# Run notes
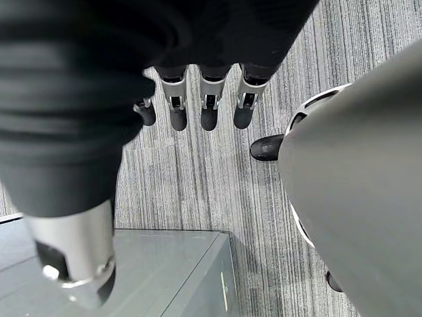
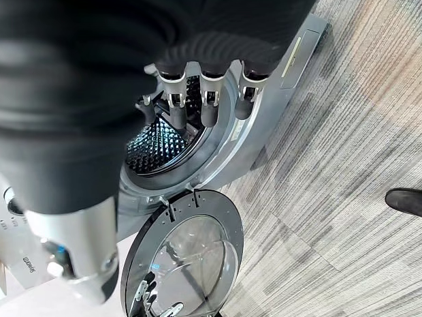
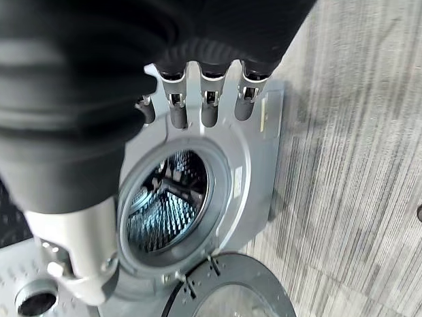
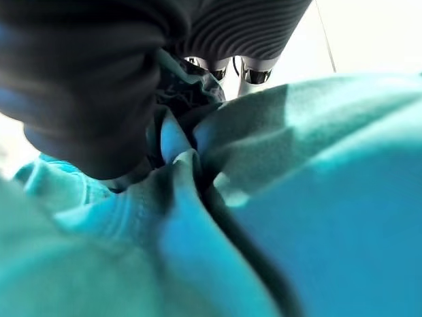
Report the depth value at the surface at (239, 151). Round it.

Roughly 8 cm from the viewpoint.

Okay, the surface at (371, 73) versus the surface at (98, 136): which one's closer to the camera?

The surface at (98, 136), it seems.

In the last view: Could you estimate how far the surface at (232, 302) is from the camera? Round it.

6 cm, roughly.

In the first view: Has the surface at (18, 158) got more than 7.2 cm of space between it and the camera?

no

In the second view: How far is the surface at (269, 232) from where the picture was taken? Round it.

88 cm from the camera.

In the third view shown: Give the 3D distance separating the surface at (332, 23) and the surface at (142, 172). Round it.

Approximately 56 cm.

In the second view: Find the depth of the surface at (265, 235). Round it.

Around 89 cm.

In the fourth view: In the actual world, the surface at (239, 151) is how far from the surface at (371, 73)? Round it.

About 8 cm, straight-line.

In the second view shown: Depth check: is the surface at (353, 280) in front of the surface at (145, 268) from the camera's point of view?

no

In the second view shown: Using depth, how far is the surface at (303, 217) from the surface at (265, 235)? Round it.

Somewhere around 20 cm.

